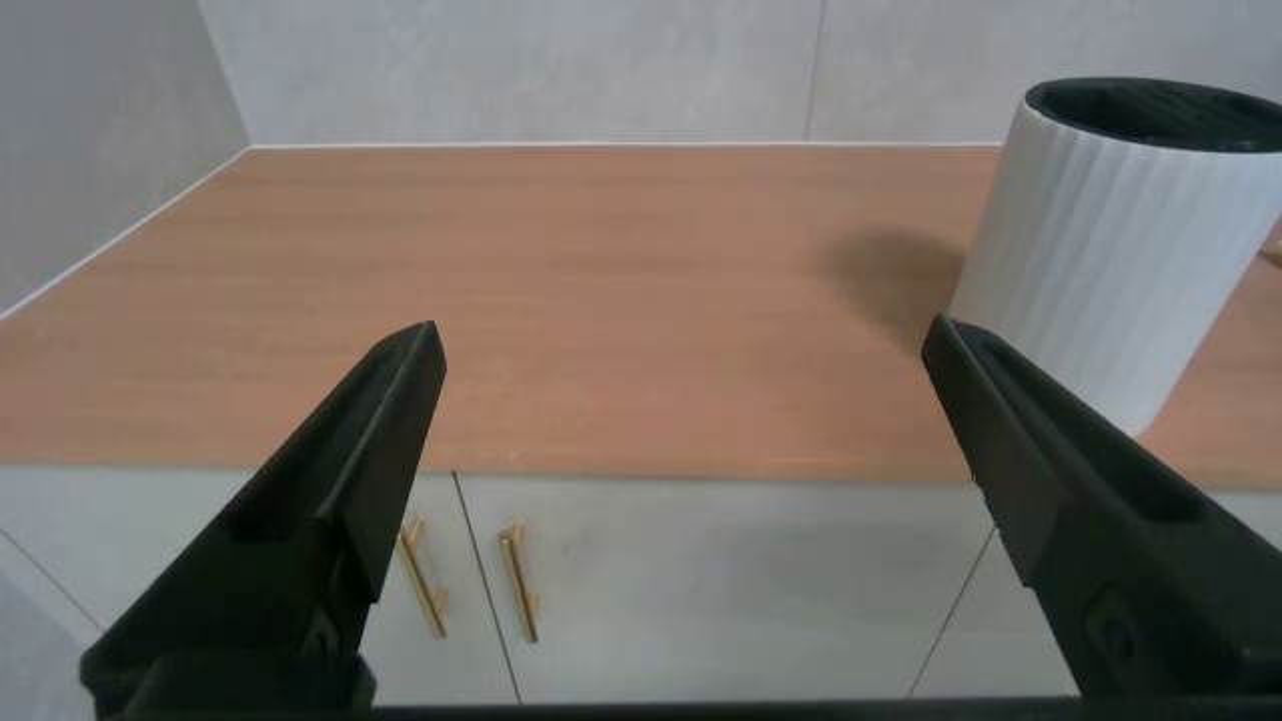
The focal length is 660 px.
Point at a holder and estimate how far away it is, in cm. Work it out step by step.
Position in the image: (1122, 221)
Opposite edges: (1005, 145), (1232, 287)
Span in pixels = sqrt((1232 - 1005)**2 + (287 - 145)**2) = 268 px
Physical span ~ 14.5 cm
Depth = focal length * physical span / span in pixels = 660 * 14.5 / 268 = 35.7 cm
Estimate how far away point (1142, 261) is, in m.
0.346
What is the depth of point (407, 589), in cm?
54.8
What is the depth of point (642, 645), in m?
0.606
